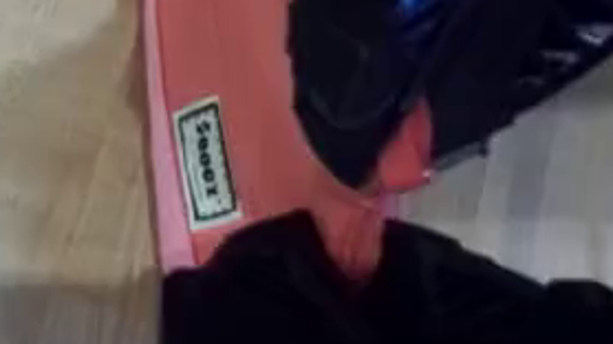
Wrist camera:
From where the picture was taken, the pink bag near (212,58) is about 20.9 cm away.
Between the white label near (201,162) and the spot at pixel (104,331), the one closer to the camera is the white label near (201,162).
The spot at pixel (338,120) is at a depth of 17.8 cm.
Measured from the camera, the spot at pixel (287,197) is 19.2 cm away.
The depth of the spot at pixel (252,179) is 20.0 cm.
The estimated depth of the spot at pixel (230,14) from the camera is 20.7 cm.
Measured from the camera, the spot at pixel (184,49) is 21.6 cm away.
